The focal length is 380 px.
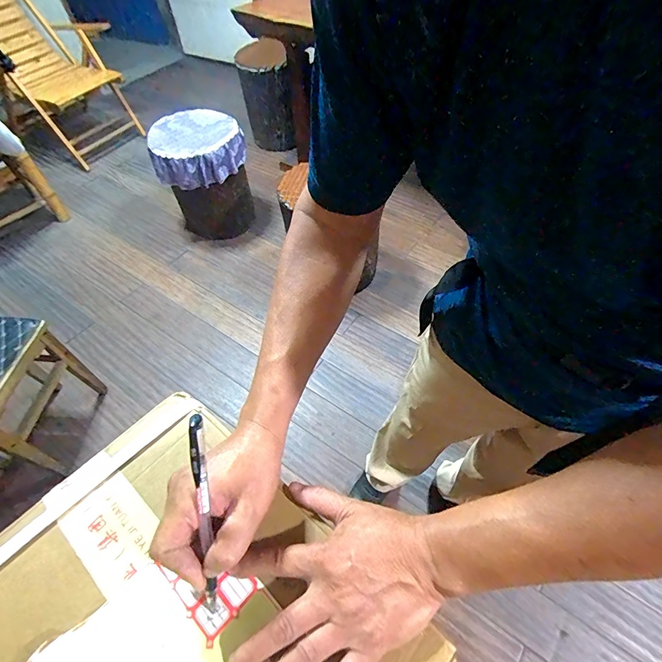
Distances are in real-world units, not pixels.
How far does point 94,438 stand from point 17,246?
124.1 centimetres

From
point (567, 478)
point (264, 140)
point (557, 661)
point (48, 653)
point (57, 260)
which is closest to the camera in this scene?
point (567, 478)

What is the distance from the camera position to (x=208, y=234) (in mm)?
1925

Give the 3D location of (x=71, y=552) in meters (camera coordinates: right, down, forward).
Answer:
(-0.222, 0.189, 0.326)

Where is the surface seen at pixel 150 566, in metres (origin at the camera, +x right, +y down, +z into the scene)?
(-0.150, 0.195, 0.316)

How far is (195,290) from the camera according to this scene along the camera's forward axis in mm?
1708

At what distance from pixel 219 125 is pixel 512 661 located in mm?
2034

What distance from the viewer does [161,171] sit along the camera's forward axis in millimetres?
1581

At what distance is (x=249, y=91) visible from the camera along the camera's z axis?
7.043 ft

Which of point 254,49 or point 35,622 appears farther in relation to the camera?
point 254,49

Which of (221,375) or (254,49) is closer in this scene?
(221,375)

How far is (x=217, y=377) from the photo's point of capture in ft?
4.771

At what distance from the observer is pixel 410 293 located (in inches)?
65.73

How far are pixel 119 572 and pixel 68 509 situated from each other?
0.078 meters

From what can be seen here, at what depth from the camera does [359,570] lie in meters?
0.279

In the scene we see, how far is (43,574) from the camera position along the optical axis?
318mm

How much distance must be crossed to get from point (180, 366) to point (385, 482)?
895mm

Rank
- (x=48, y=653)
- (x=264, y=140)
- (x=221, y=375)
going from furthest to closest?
(x=264, y=140), (x=221, y=375), (x=48, y=653)

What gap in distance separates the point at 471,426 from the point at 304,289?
0.433 meters

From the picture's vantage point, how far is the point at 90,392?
1.366 m

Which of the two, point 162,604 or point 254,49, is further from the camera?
point 254,49

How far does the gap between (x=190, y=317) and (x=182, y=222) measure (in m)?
0.679

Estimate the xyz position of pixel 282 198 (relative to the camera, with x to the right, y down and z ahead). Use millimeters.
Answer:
(-173, -474, 1369)
